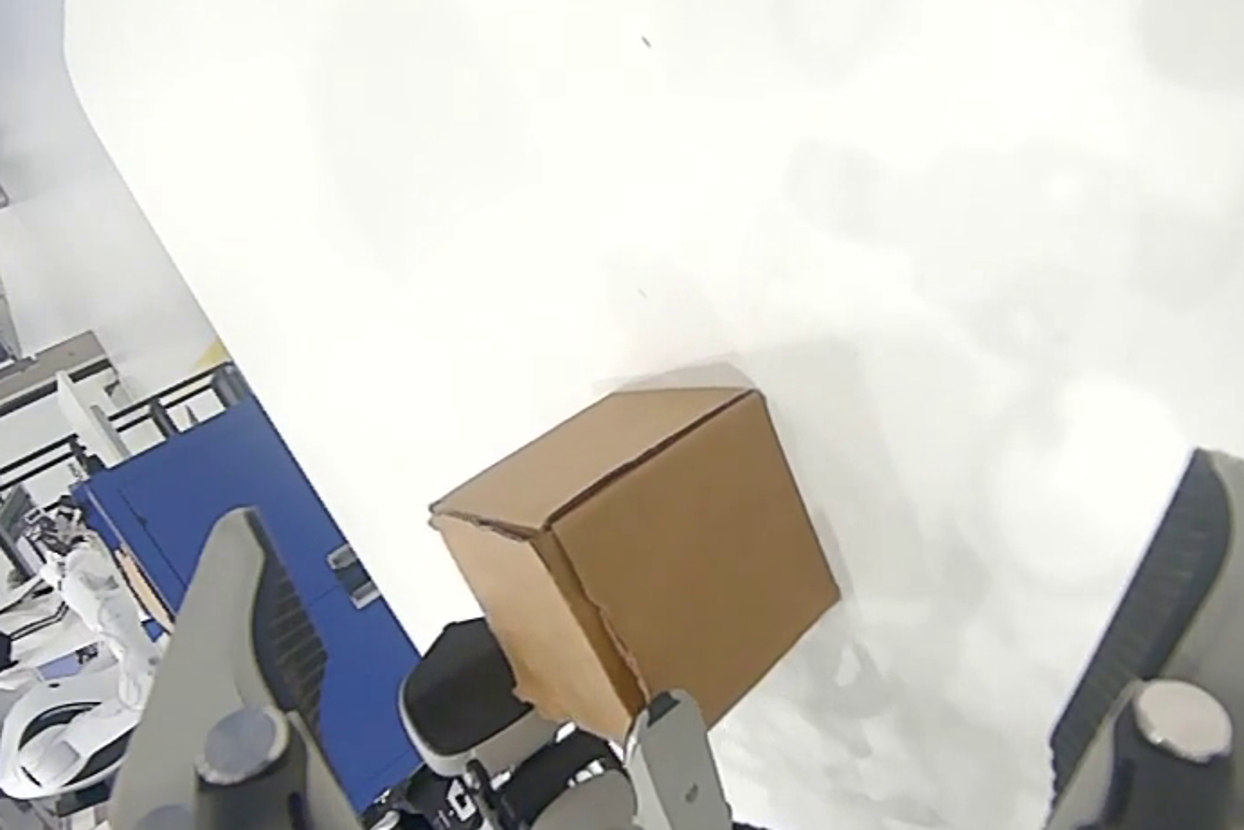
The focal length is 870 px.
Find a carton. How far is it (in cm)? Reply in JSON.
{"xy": [652, 560], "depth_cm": 24.0}
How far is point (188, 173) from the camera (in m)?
0.533
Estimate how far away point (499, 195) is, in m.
0.302
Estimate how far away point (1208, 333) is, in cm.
16.3
